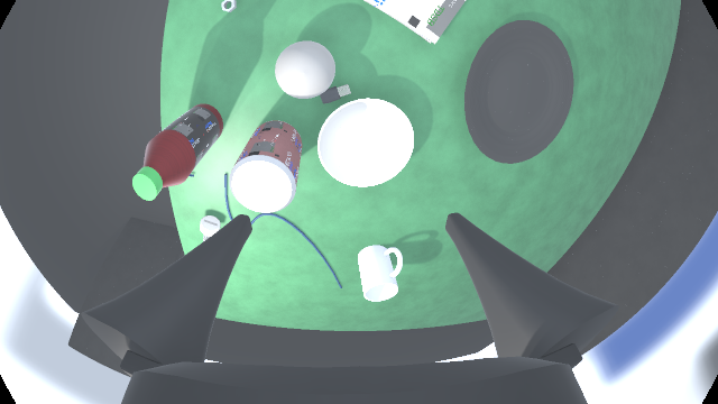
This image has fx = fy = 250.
In the left-right direction, how far is the bottle at (177,150) from the fingers?

17.0 centimetres to the left.

In which direction and by how much should the end effector translate sideways to align with the bowl at (365,143)?

2.3 centimetres to the right.

If the gripper moves 43 centimetres in the direction it points, is it still short of the plug at (334,93), or not?

No.

Which way is the plate at (518,91) from the fingertips, left or right, and how far?

27.1 centimetres to the right.

Homework: in the wrist camera image, how far above or below the gripper axis is point (469,92)?

4.7 centimetres up.

If we only count the gripper's forward direction, how far is the nut at (232,7) from the fingertips?

20.4 centimetres.

